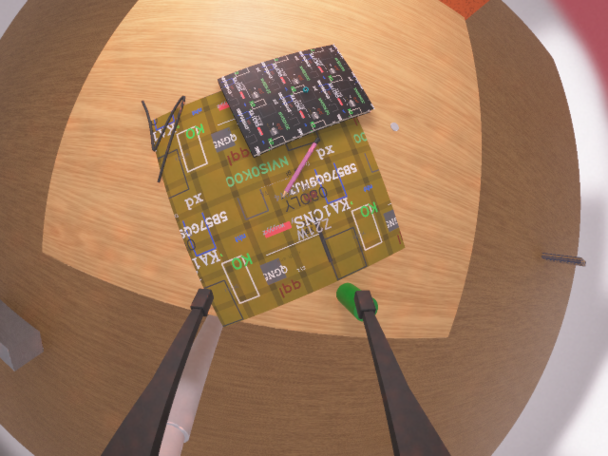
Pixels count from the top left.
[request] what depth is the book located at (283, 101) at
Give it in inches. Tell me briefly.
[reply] Seen from the camera, the book located at (283, 101) lies at a depth of 14.7 inches.
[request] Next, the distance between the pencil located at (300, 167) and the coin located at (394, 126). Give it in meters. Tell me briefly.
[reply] distance from the pencil located at (300, 167) to the coin located at (394, 126) is roughly 0.220 meters
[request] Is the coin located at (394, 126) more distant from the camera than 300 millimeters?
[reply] Yep.
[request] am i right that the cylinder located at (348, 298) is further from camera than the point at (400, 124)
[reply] Nope.
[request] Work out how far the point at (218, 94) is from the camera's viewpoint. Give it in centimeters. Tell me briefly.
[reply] The camera is separated from the point at (218, 94) by 36.8 centimeters.
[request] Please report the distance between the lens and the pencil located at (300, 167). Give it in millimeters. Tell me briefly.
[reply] Relative to the camera, the pencil located at (300, 167) sits at a depth of 392 millimeters.
